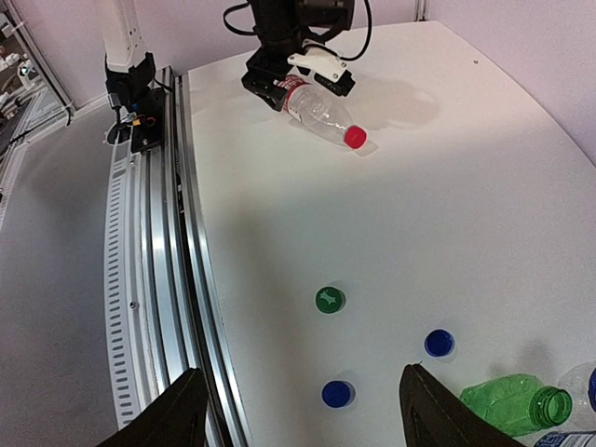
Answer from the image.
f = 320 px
In image pixel coordinates, with x growing rightward, does the green bottle seen at (516, 402) have a smaller x value than the round red plastic cap seen at (355, 137)? no
Would the round red plastic cap seen at (355, 137) need a longer hook than the green bottle seen at (516, 402) to pull it in to the camera? yes
If a robot told to pick up whichever of the round red plastic cap seen at (355, 137) or the green bottle seen at (516, 402) is on the right grabbed the wrong one, which did it grab? the round red plastic cap
Under the rule 'ignore the green cap seen at (330, 300) unless it is the nearer of it and the green bottle seen at (516, 402) to the lens', is the green cap seen at (330, 300) ignored? yes
In a top-to-bottom list of what's in the photo, would the green bottle seen at (516, 402) be placed ahead of the green cap seen at (330, 300)? no
